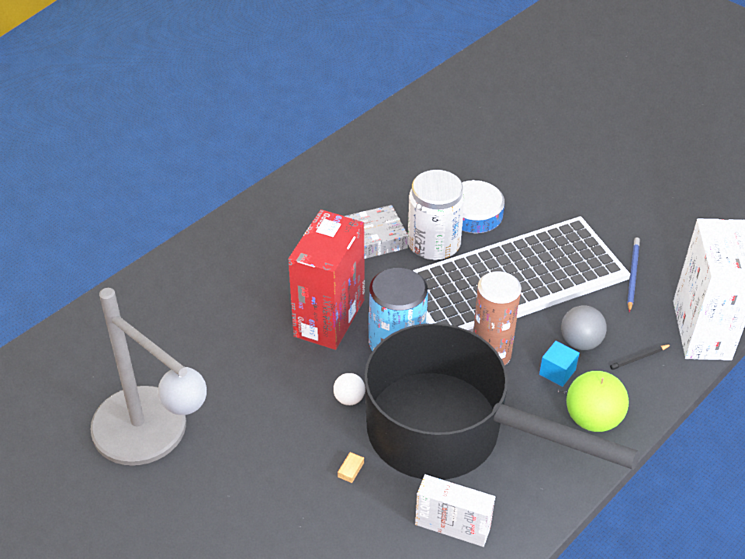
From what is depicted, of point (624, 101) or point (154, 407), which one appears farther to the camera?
point (624, 101)

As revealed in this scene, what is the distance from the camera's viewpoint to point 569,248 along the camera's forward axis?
5.190ft

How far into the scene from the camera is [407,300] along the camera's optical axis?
1382 millimetres

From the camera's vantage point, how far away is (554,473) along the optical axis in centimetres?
133.6

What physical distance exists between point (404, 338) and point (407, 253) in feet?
0.801

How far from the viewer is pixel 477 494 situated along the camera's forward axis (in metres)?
1.237

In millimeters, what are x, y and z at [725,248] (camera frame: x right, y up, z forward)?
(441, 39, 1385)

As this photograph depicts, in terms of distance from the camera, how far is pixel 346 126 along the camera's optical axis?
1802 millimetres

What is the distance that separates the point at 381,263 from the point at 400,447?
14.16 inches

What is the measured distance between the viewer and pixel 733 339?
1.432 metres

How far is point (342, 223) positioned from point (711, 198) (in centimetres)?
61.3

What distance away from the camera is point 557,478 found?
1331 mm

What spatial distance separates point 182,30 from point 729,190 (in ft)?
7.745

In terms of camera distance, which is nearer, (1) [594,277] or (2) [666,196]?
(1) [594,277]

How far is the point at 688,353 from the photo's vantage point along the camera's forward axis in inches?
57.27

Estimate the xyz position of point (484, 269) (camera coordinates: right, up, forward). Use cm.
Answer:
(15.7, 1.5, 155.3)
